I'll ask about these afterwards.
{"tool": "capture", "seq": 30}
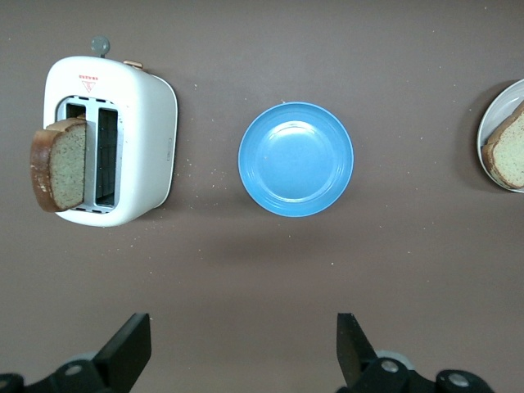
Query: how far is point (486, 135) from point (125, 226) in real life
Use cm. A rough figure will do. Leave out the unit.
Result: 67
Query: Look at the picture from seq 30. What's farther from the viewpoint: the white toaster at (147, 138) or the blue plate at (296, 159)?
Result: blue plate
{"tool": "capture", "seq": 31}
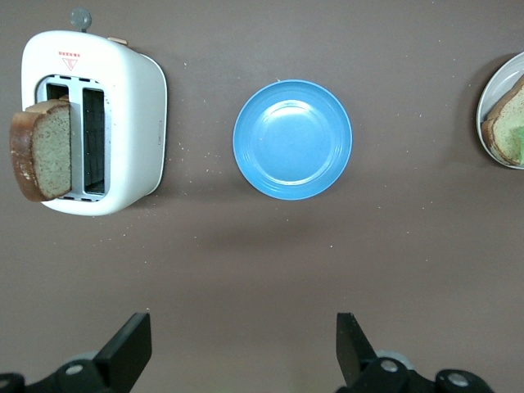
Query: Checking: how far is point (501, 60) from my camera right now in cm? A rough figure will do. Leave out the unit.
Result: 53
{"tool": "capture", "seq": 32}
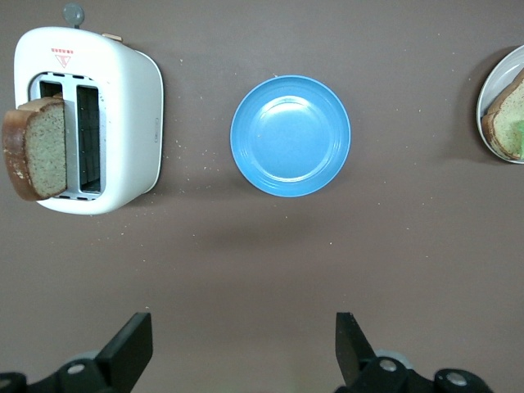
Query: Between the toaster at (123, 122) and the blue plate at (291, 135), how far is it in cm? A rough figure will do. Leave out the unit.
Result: 27
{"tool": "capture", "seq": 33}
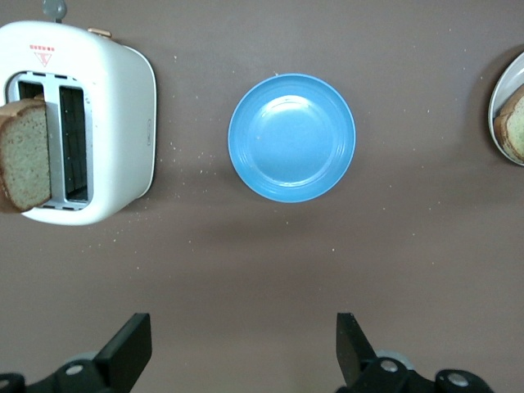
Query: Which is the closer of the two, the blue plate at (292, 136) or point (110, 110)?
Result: point (110, 110)
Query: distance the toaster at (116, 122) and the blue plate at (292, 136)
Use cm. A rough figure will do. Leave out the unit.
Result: 26
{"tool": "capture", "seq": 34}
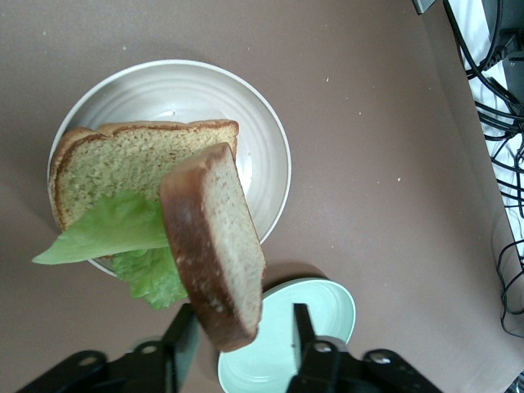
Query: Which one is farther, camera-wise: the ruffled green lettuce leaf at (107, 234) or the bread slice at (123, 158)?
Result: bread slice
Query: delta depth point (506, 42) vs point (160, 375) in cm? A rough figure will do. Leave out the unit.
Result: 29
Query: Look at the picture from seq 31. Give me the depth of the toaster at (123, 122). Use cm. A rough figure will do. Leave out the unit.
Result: 38
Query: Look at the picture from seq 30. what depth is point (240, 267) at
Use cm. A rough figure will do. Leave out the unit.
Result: 62
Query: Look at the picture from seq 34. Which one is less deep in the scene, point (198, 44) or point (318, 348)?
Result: point (318, 348)
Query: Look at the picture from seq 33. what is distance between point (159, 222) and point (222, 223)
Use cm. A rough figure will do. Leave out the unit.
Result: 11
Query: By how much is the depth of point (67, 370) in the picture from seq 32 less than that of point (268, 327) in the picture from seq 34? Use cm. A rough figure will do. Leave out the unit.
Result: 31
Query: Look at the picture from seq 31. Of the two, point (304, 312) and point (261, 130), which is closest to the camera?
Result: point (261, 130)
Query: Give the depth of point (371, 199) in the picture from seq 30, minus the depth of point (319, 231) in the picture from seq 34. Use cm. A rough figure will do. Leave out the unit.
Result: 19
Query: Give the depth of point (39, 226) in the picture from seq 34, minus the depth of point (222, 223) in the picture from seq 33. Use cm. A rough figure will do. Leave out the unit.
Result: -30
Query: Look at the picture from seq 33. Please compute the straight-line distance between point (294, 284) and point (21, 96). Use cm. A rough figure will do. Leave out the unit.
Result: 49
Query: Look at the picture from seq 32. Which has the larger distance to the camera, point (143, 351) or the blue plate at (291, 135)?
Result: blue plate at (291, 135)
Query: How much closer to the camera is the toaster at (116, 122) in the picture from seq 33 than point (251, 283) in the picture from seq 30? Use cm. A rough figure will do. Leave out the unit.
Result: 27
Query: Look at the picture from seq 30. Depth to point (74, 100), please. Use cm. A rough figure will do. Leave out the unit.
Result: 40
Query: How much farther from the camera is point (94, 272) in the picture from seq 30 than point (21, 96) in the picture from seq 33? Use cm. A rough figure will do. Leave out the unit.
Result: 28
